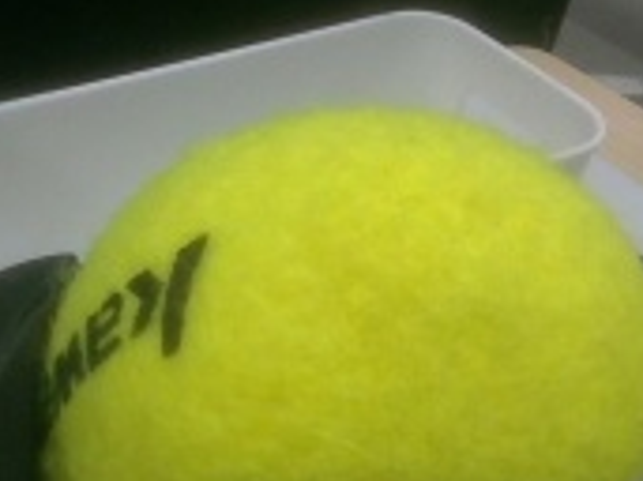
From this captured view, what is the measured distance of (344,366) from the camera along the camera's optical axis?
2.04 inches

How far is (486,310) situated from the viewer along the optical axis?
2.17 inches

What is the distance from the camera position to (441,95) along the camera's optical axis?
33.0cm

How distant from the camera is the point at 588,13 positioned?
2.213 metres

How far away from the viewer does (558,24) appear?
149.6 cm

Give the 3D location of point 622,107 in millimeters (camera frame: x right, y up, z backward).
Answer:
(185, 82, -518)

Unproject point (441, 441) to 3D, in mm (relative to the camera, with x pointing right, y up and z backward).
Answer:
(8, -13, -52)

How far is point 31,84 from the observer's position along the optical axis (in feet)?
4.320

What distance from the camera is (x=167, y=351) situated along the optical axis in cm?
5.6

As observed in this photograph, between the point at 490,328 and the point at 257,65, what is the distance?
9.60 inches

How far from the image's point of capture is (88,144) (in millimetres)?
263

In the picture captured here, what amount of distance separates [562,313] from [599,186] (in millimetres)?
373

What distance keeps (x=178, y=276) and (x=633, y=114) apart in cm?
50.2

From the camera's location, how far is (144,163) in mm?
280

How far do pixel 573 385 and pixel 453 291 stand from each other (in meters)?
0.011

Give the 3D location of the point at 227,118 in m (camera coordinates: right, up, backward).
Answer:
(-0.034, 0.044, -0.291)

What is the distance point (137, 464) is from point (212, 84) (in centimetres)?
23.4

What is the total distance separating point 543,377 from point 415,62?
28.3 centimetres
